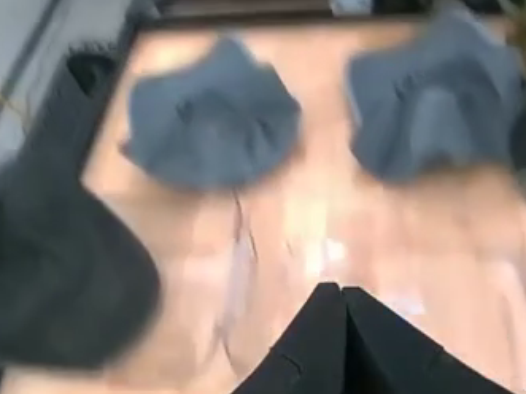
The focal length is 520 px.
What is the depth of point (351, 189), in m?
0.544
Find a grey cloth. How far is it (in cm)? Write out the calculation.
Pixel: (212, 110)
Endpoints: (134, 162), (284, 86)
Size in pixels = sqrt((284 - 134)^2 + (162 - 86)^2) = 168 px
Physical size ≈ 18.1 cm
Distance = focal length * physical size / size in pixels = 520 * 18.1 / 168 = 56.0 cm
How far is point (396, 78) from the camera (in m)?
0.579
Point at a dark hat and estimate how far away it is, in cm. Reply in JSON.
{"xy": [24, 277], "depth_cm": 37.1}
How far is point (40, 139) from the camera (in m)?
0.647
